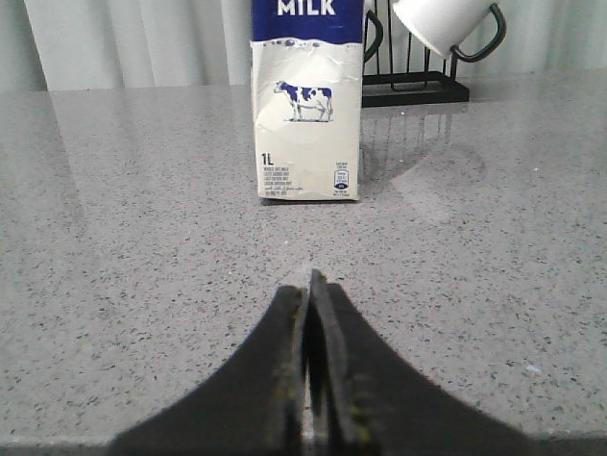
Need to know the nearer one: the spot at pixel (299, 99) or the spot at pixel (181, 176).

Closer: the spot at pixel (299, 99)

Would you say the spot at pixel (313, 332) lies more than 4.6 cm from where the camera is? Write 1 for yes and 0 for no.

1

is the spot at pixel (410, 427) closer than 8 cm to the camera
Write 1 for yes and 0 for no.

1

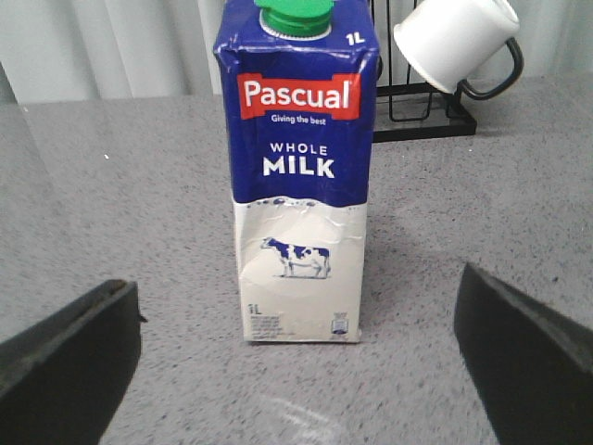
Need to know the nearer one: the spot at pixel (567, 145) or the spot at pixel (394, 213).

Closer: the spot at pixel (394, 213)

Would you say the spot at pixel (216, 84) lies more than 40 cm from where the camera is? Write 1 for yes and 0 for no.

1

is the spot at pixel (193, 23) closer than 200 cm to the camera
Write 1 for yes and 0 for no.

1

